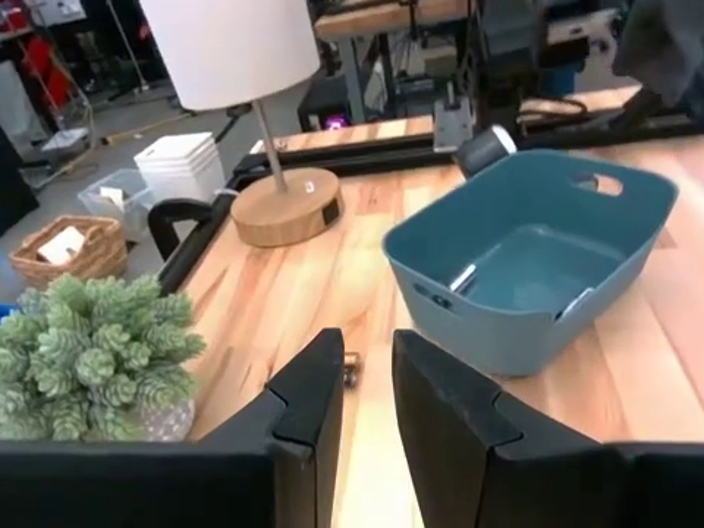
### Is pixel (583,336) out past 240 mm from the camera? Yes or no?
Yes.

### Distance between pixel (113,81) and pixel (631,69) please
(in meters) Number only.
5.661

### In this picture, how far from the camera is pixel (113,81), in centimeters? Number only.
490.5

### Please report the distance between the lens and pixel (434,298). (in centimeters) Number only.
34.3

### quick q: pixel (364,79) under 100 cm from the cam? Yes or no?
No.

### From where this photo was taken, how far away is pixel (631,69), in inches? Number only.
10.9

